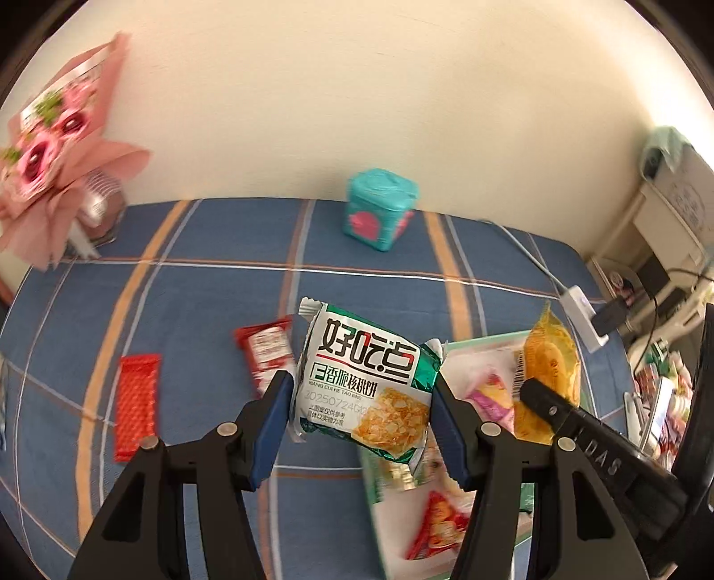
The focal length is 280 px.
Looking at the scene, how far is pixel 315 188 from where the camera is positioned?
0.417 meters

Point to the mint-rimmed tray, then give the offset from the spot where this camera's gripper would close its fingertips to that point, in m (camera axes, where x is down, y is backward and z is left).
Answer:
(479, 343), offset (0.007, -0.160, -0.143)

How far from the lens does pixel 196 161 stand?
347 mm

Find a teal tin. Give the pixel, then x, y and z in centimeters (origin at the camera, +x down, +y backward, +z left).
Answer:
[379,214], at (-11.5, -33.0, -3.0)

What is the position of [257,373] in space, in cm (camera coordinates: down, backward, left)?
(6.2, -23.7, 9.0)

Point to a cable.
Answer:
[584, 321]

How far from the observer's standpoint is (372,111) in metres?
0.317

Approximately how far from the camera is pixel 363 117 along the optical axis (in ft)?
1.065

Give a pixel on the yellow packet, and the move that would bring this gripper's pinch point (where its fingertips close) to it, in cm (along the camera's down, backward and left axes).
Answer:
(551, 370), offset (0.7, -1.1, -12.7)

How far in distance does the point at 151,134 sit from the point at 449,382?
1.867 ft

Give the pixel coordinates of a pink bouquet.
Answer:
(53, 147)

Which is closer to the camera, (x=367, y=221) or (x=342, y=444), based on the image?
(x=342, y=444)

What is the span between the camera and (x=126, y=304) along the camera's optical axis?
269mm

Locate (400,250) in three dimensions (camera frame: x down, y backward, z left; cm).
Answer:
(-8.0, -38.5, -6.4)

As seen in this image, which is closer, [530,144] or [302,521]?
[302,521]

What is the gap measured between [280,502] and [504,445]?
218 mm

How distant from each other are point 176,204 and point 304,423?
1.552 ft

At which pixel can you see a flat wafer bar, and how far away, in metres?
(136, 401), 0.204 metres

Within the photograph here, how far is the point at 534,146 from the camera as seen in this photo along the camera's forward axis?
1.106ft

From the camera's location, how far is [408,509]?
201mm

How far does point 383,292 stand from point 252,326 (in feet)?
0.524

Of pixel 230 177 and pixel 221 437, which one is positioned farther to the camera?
pixel 230 177

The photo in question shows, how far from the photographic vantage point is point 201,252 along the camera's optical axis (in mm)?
333
